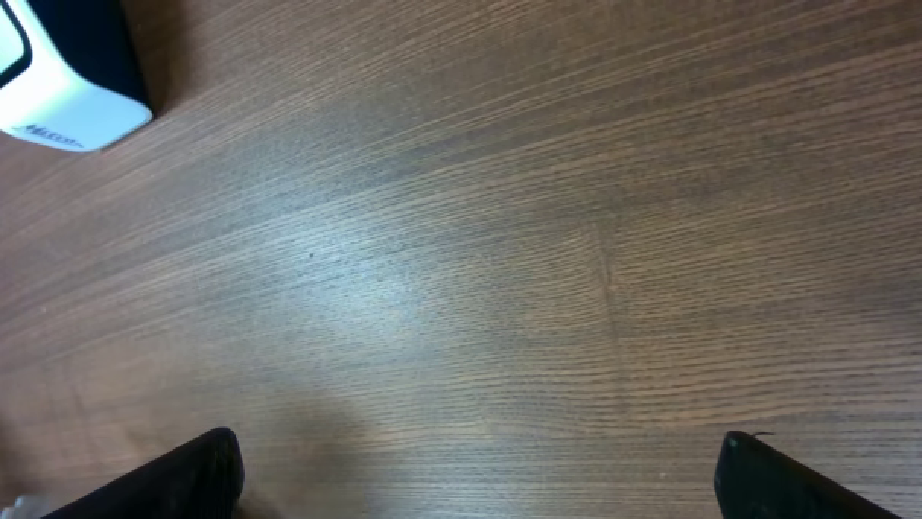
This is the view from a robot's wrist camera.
the scanner at (60, 76) forward offset from the jaw tips along the gripper's axis: 22.8 cm
wrist cam up-down from the gripper's centerline to the scanner at (60, 76): 5.7 cm up
fingertip-to-scanner at (60, 76) lateral offset: 24.2 cm to the left
